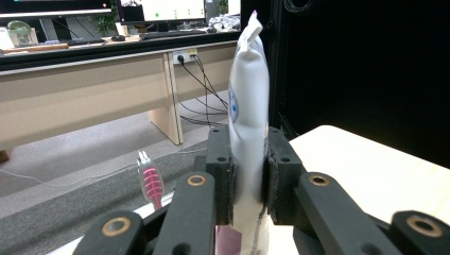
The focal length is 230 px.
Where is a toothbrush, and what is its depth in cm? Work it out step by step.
Position in the image: (152, 182)
Opposite edges: (140, 182), (160, 177)
Size in pixels = sqrt((160 - 140)**2 + (182 - 177)**2) = 21 px
Actual size ~ 1.2 cm
Depth = focal length * actual size / size in pixels = 230 * 1.2 / 21 = 13.1 cm
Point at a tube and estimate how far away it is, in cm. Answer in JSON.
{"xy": [248, 100], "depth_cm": 7.5}
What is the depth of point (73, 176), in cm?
145.9
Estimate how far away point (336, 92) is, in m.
1.132
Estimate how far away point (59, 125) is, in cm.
124.4
